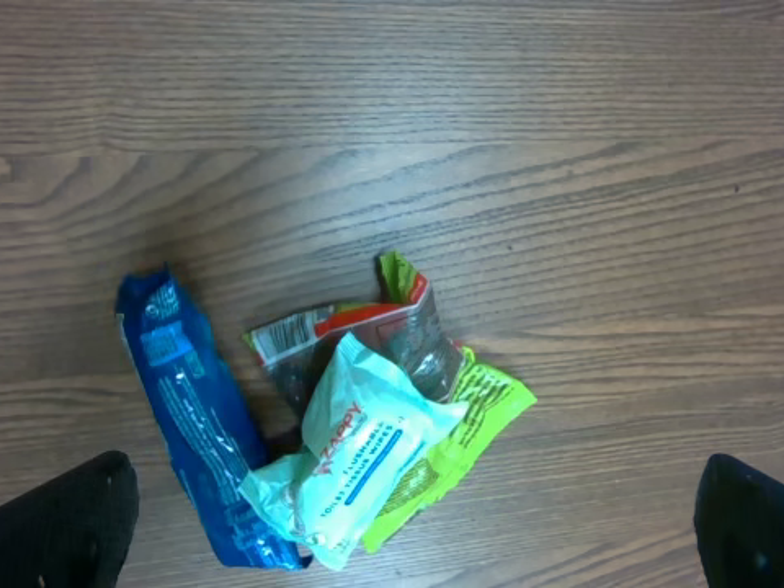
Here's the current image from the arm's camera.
Operator: Estimate depth: the green packet at [495, 394]. Spell it out.
Robot: Thirty-three centimetres
Operator: The green packet at [495, 394] on the left side of the tool?
Robot: No
Operator: How far does the TCP still need to travel forward to reach the level of the blue packet at [216, 449]? Spell it out.
Robot: Fifteen centimetres
Operator: Where does the blue packet at [216, 449] sit, left or right, with respect to the gripper?
Robot: Left
